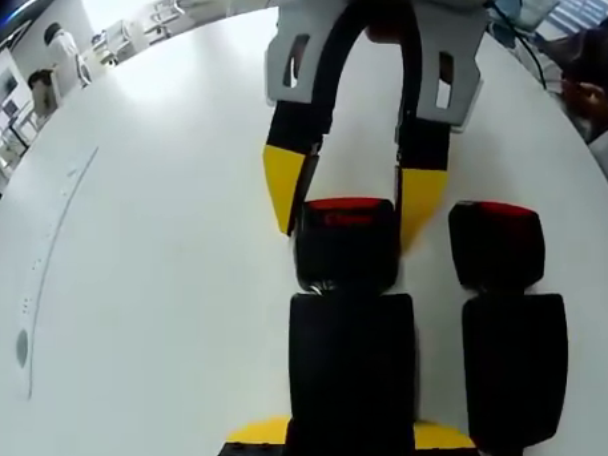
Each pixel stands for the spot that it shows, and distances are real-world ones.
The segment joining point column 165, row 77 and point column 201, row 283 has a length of 34.5 centimeters.
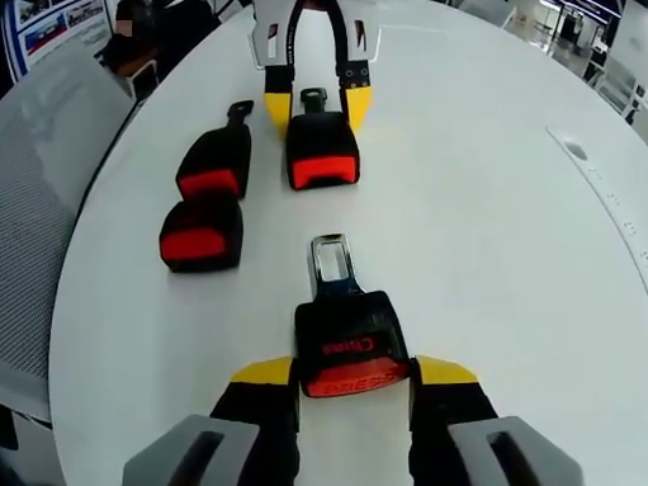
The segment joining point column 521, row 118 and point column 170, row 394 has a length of 45.8 centimeters.
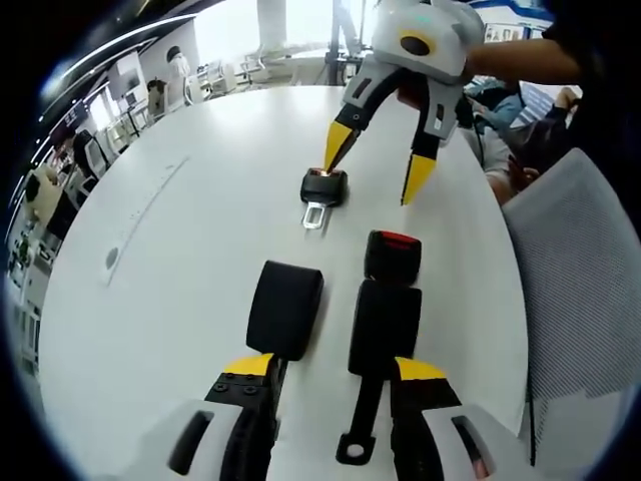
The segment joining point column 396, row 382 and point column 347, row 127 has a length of 18.7 centimeters.
